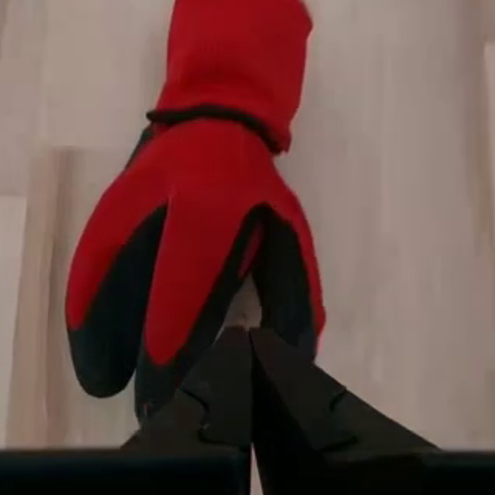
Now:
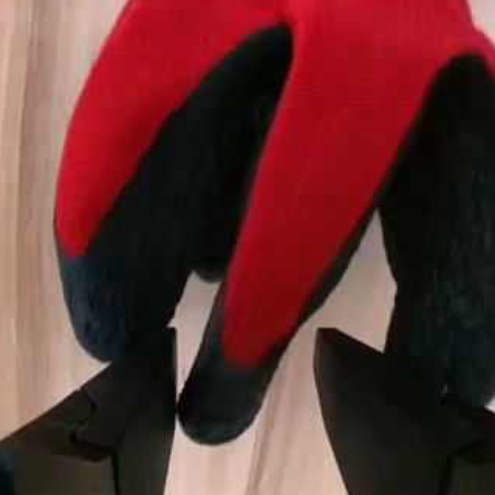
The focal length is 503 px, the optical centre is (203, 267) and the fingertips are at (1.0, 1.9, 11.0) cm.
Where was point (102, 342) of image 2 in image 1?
[96, 383]
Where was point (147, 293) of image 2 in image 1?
[116, 343]
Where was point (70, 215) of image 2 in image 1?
[77, 307]
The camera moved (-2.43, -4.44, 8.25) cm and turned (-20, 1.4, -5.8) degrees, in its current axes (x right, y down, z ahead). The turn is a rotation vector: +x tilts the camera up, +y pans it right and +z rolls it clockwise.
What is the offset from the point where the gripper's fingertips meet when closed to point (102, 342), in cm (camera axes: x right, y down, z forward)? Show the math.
In image 1: (96, 383)
Lens distortion: small
Corrected for the turn = (96, 383) rotated by (20, -1.4, 5.8) degrees = (82, 194)
Parallax in y = 194 - 342 = -148 px
Pixels from centre = 194 - 267 = -73 px
Depth = (focal length * move down - pixels from centre * move ahead) / parallax = (503 * (-4.44) - (-73) * 8.25) / (-148) = (-2233.32 - (-602.25)) / (-148) = -1631.07 / (-148) = 11.0 cm
Right of the camera = (x - centre x) * depth / focal length = (102 - 203) * 11.0 / 503 = -2.2 cm
Down from the camera = (y - centre y) * depth / focal length = (342 - 267) * 11.0 / 503 = 1.6 cm
From the fingertips = (right, down, depth) - fingertips = (-2.2, 1.6, 11.0) - (1.0, 1.9, 11.0) = (-3.2, -0.3, 0.0) cm
Between the fingers? maybe
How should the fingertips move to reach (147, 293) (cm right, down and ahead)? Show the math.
In image 1: (116, 343)
Lens distortion: small
Corrected for the turn = (116, 343) rotated by (20, -1.4, 5.8) degrees = (104, 156)
Parallax in y = 156 - 293 = -137 px
Pixels from centre = 156 - 267 = -111 px
Depth = (focal length * move down - pixels from centre * move ahead) / parallax = (503 * (-4.44) - (-111) * 8.25) / (-137) = (-2233.32 - (-915.75)) / (-137) = -1317.57 / (-137) = 9.6 cm
Right of the camera = (x - centre x) * depth / focal length = (147 - 203) * 9.6 / 503 = -1.1 cm
Down from the camera = (y - centre y) * depth / focal length = (293 - 267) * 9.6 / 503 = 0.5 cm
From the fingertips = (right, down, depth) - fingertips = (-1.1, 0.5, 9.6) - (1.0, 1.9, 11.0) = (-2.1, -1.4, -1.4) cm
Between the fingers? no
